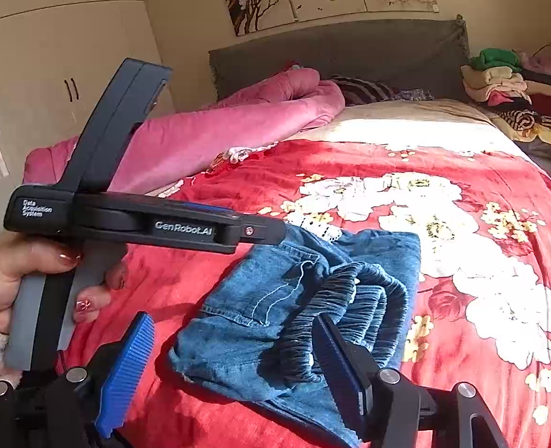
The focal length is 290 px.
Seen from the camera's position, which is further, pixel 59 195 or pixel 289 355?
pixel 289 355

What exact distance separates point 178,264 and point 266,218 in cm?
22.7

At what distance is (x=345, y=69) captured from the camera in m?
1.88

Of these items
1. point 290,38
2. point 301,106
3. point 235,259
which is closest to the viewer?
point 235,259

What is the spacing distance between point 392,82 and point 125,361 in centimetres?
218.0

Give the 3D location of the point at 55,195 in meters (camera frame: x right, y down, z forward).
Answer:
(-0.101, -0.015, 0.105)

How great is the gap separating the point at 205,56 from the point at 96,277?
290.9 cm

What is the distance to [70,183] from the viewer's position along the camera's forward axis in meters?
0.12

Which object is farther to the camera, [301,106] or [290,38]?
[290,38]

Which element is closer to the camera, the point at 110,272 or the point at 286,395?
the point at 110,272

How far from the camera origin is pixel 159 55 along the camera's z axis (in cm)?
260.8

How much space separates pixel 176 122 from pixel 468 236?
800 mm

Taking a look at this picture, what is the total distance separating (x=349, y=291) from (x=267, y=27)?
2613mm

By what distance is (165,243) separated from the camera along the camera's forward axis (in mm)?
129

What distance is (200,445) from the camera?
17.5cm

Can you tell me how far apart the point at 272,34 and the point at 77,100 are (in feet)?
5.86

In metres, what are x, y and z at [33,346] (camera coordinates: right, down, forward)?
(-0.151, 0.076, 0.121)

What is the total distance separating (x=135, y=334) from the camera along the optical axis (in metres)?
0.09

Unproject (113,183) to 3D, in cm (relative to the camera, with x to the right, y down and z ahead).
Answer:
(-43.4, -11.8, 69.2)

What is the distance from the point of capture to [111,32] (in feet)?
6.70

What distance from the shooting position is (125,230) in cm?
12.0

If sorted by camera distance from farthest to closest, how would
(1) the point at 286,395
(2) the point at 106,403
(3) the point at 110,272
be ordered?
(1) the point at 286,395
(3) the point at 110,272
(2) the point at 106,403

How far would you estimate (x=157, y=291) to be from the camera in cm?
33.2
